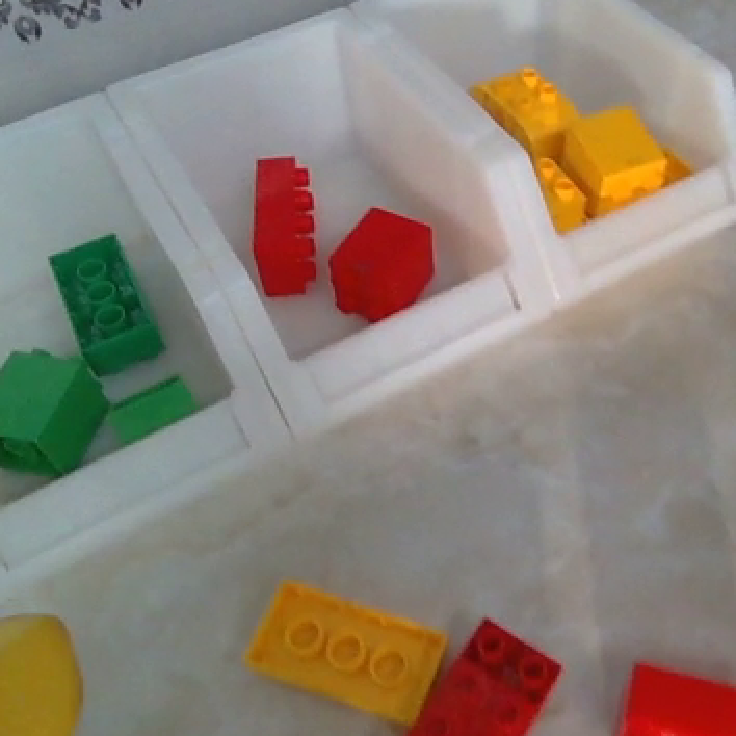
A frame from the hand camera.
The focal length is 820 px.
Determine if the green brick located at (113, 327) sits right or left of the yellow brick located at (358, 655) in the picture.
Left.
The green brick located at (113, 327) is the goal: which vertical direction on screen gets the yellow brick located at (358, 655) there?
Up.
